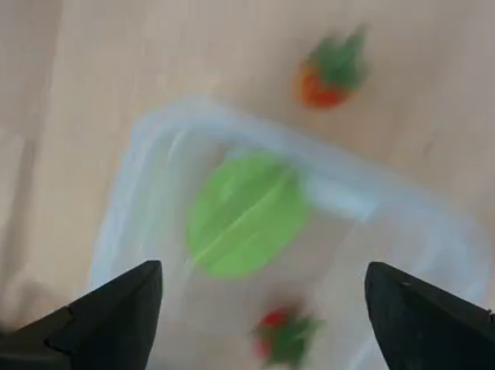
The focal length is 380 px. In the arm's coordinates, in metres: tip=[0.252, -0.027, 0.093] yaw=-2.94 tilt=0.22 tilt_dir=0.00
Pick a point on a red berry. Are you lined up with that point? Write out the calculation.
Red berry: pixel (285, 335)
Going straight down, the gripper lands at: (287, 192)
Gap right in the image ≈ 0.003 m
Gap up in the image ≈ -0.097 m
Image right, in the arm's axes = (cos(yaw), sin(yaw)) = (cos(-2.94), sin(-2.94)) = (-0.980, -0.200)
Image up, in the arm's axes = (-sin(yaw), cos(yaw)) = (0.200, -0.980)
Move = gap right × image right + gap up × image up = 0.003 × (-0.980, -0.200) + (-0.097) × (0.200, -0.980) = (-0.022, 0.094) m
New position = tip + move = (0.252, -0.027) + (-0.022, 0.094) = (0.230, 0.067) m
Length of the move = √((-0.022)² + 0.094²) = 0.097 m
Lined up (within 0.02 m)? 0.097 ≥ 0.02, so no
